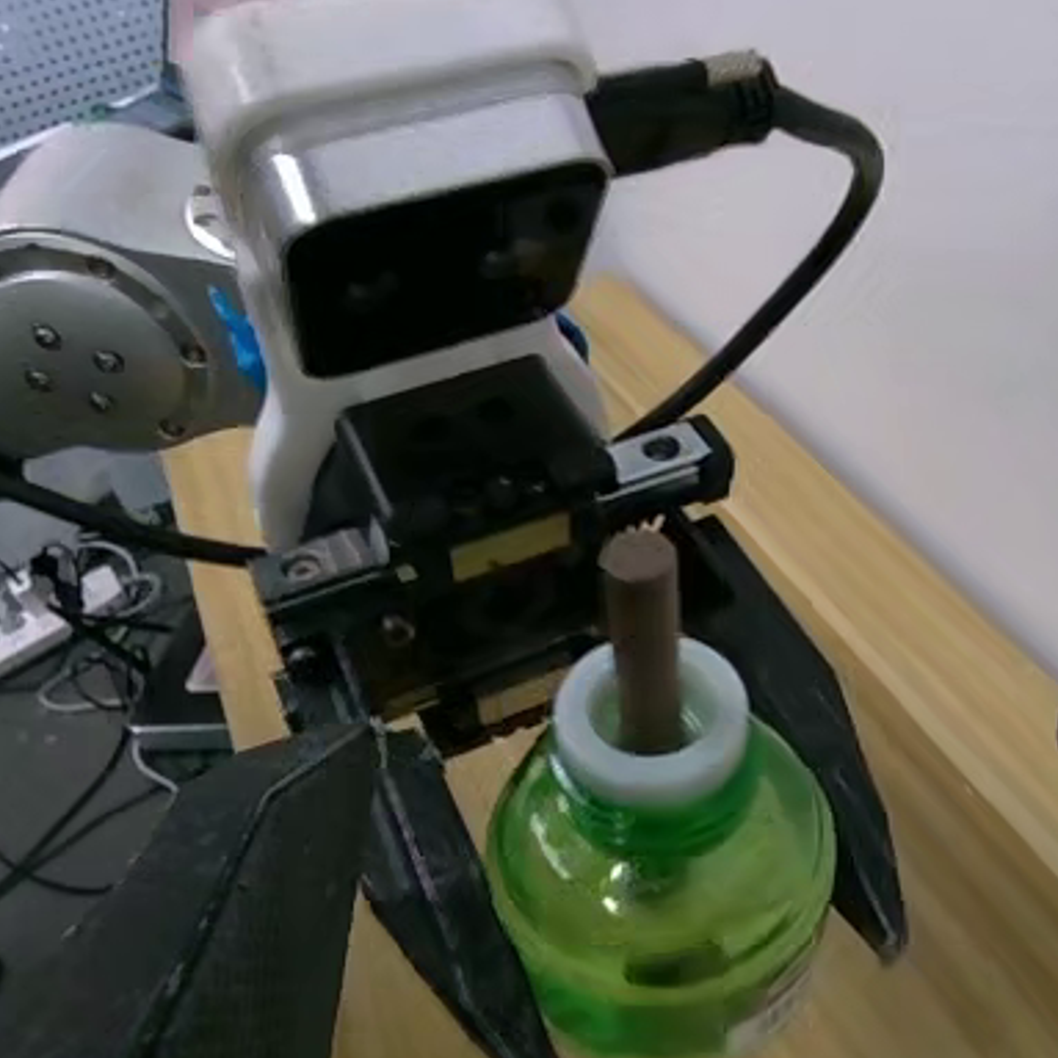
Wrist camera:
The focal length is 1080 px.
What's the actual width across the green bottle @ column 664, row 882? Answer in mm.
Answer:
44
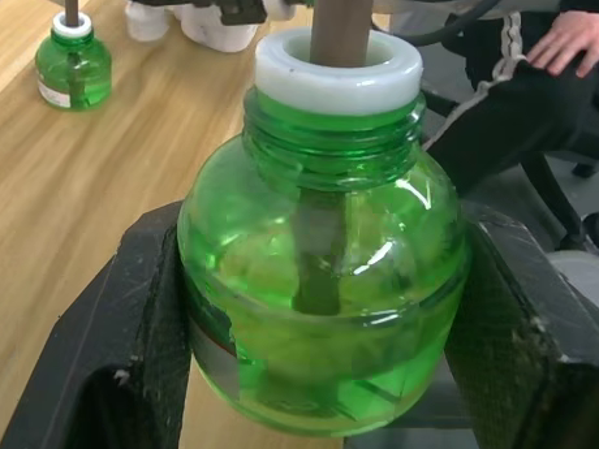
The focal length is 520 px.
What's the actual width across the translucent green bottle @ column 324, row 249? Answer in mm.
Answer:
41
